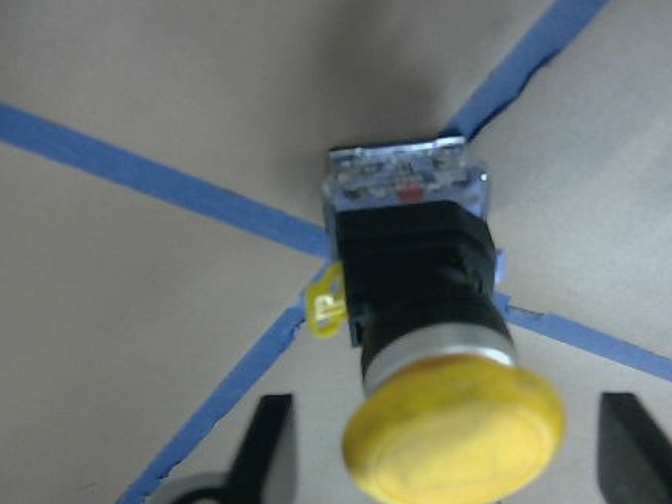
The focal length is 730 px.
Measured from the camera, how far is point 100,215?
7.10 inches

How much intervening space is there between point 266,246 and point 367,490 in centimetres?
7.7

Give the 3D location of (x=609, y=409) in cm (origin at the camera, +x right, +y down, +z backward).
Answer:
(5.5, 3.2, -14.2)

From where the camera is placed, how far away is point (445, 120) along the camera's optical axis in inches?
6.57

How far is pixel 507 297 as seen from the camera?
218mm

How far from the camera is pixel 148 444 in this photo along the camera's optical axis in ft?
0.853

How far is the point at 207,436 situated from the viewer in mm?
259

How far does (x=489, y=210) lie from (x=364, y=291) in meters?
0.057

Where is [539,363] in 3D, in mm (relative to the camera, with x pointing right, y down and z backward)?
(70, 38, -246)

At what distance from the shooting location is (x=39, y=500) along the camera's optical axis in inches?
11.10

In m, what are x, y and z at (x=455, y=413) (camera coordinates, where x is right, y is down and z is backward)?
(0.020, 0.027, -0.123)

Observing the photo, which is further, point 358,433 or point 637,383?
point 637,383

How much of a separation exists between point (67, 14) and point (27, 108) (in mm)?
25

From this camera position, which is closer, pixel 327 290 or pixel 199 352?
pixel 327 290

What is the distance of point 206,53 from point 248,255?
61mm

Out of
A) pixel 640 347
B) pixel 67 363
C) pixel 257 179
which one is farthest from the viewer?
pixel 640 347

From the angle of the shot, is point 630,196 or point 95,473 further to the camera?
point 95,473

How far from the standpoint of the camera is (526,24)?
0.150 meters

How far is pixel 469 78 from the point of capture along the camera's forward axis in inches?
6.25

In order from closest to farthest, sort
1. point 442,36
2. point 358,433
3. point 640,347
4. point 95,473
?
1. point 358,433
2. point 442,36
3. point 640,347
4. point 95,473

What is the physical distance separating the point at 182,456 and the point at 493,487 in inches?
6.25

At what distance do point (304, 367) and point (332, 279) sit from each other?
6.6 cm

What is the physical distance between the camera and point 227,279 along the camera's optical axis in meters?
0.201
